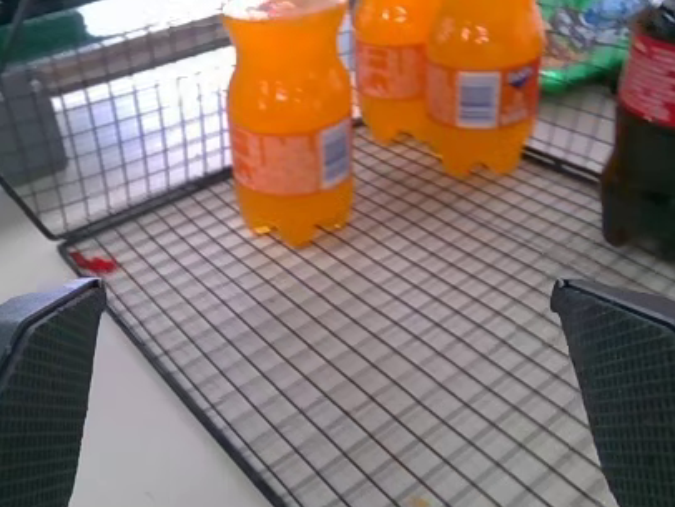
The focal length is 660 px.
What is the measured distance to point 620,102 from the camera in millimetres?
303

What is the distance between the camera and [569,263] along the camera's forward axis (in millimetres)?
328

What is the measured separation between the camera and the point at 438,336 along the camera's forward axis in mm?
290

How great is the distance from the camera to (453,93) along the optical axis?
1.194 feet

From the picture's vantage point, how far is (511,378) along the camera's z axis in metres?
0.27

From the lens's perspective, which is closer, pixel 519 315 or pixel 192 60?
pixel 519 315

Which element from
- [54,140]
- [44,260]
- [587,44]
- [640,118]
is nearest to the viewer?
[640,118]

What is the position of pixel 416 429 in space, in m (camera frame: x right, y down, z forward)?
(0.029, 0.066, 0.250)

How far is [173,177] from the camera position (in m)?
0.40

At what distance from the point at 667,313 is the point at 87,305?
7.6 centimetres

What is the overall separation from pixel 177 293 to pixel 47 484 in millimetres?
248

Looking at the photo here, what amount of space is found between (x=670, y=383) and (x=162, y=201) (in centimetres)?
33.9

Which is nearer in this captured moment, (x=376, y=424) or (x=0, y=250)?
(x=376, y=424)

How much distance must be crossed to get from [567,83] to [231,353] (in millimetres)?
320

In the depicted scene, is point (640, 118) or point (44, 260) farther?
point (44, 260)

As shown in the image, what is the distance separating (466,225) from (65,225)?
22.1 cm

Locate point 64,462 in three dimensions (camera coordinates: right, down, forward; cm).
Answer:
(-3.4, 2.6, 7.8)

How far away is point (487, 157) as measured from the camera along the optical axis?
383mm

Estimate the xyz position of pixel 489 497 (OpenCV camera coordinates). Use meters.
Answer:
(0.051, 0.083, 0.227)

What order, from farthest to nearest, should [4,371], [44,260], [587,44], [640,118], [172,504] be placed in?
[587,44]
[44,260]
[640,118]
[172,504]
[4,371]

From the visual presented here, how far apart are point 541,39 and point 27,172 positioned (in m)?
0.32

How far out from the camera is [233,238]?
353 mm

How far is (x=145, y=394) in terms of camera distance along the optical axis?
266 mm
